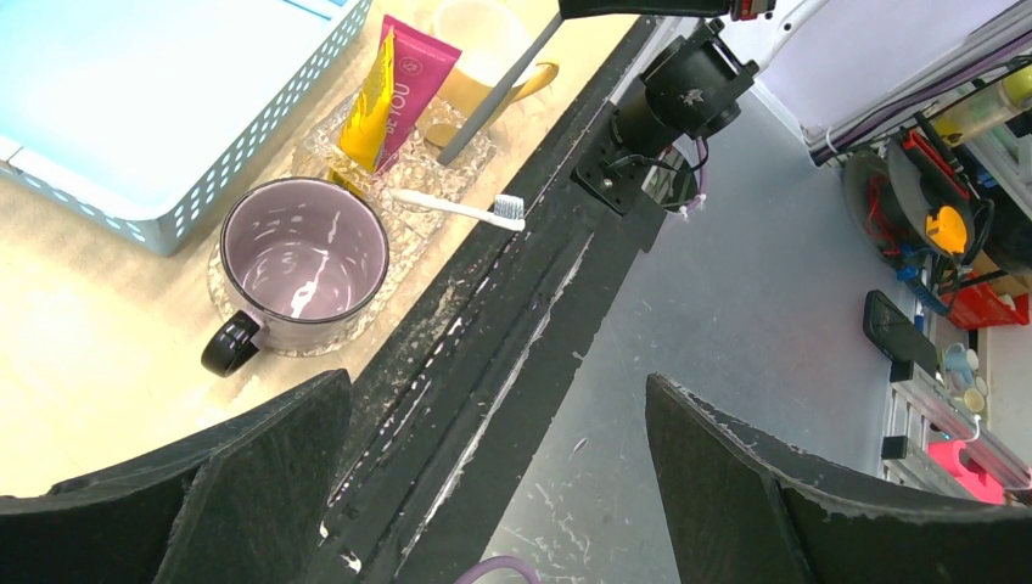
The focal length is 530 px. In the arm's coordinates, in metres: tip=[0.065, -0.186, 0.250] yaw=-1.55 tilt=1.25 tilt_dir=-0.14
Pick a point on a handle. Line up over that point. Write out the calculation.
Handle: at (230, 349)
Spot straight below the gripper: (348, 448)
Gap right in the picture ≈ -0.077 m
Gap up in the picture ≈ 0.040 m
Picture right, in the arm's axes = (cos(yaw), sin(yaw)) = (cos(-1.55), sin(-1.55)) = (0.021, -1.000)
Picture up, in the arm's axes = (-sin(yaw), cos(yaw)) = (1.000, 0.021)
Move = gap right × picture right + gap up × picture up = -0.077 × (0.021, -1.000) + 0.040 × (1.000, 0.021) = (0.038, 0.078) m
Goal = tip + move = (0.065, -0.186) + (0.038, 0.078) = (0.103, -0.108) m
Length of the move = √(0.038² + 0.078²) = 0.087 m
Already lined up (within 0.02 m)? 0.087 ≥ 0.02, so no
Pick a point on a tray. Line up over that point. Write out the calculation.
Tray: at (145, 104)
Spot straight below the gripper: (348, 448)
Gap right in the picture ≈ -0.166 m
Gap up in the picture ≈ 0.222 m
Picture right, in the arm's axes = (cos(yaw), sin(yaw)) = (cos(-1.55), sin(-1.55)) = (0.021, -1.000)
Picture up, in the arm's axes = (-sin(yaw), cos(yaw)) = (1.000, 0.021)
Move = gap right × picture right + gap up × picture up = -0.166 × (0.021, -1.000) + 0.222 × (1.000, 0.021) = (0.219, 0.171) m
Goal = tip + move = (0.065, -0.186) + (0.219, 0.171) = (0.284, -0.015) m
Length of the move = √(0.219² + 0.171²) = 0.278 m
Already lined up (within 0.02 m)? 0.278 ≥ 0.02, so no
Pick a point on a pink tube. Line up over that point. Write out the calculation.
Pink tube: at (424, 55)
Spot straight below the gripper: (348, 448)
Gap right in the picture ≈ -0.009 m, after correcting for the viewing angle (in raw pixels, the point is right of the landing spot)
Gap up in the picture ≈ 0.209 m
Picture right, in the arm's axes = (cos(yaw), sin(yaw)) = (cos(-1.55), sin(-1.55)) = (0.021, -1.000)
Picture up, in the arm's axes = (-sin(yaw), cos(yaw)) = (1.000, 0.021)
Move = gap right × picture right + gap up × picture up = -0.009 × (0.021, -1.000) + 0.209 × (1.000, 0.021) = (0.209, 0.013) m
Goal = tip + move = (0.065, -0.186) + (0.209, 0.013) = (0.274, -0.173) m
Length of the move = √(0.209² + 0.013²) = 0.209 m
Already lined up (within 0.02 m)? 0.209 ≥ 0.02, so no
